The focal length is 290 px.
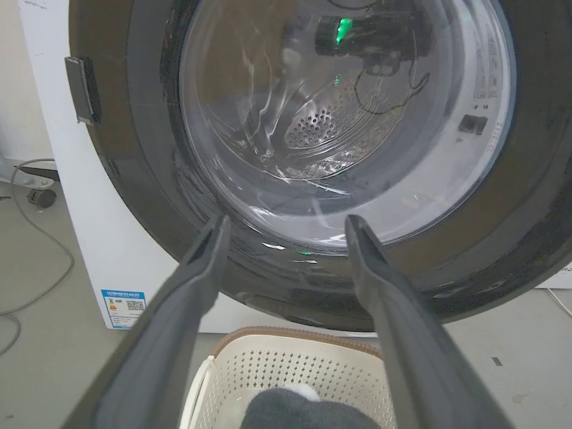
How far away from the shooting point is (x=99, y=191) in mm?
372

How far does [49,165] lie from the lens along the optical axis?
90.1 centimetres

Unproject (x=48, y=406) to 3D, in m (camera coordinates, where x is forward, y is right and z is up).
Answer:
(0.456, -0.380, -0.308)

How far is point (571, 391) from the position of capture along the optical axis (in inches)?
23.35

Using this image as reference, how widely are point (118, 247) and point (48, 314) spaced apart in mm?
322

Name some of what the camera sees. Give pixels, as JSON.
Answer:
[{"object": "door", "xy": [569, 149]}]

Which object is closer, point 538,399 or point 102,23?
point 102,23

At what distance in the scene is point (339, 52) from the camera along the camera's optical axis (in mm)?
330

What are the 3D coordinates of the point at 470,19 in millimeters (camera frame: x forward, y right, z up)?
(290, 196, 208)

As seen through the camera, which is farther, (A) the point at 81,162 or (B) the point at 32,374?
(B) the point at 32,374

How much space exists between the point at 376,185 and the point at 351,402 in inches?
13.94

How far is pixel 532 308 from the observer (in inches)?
30.67

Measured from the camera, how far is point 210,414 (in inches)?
16.27

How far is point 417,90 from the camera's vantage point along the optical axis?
34.7 centimetres

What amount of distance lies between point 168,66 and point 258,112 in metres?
0.115

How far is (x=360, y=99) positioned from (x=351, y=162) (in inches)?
3.42

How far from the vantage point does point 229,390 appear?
480mm

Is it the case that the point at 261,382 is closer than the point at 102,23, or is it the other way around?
the point at 102,23
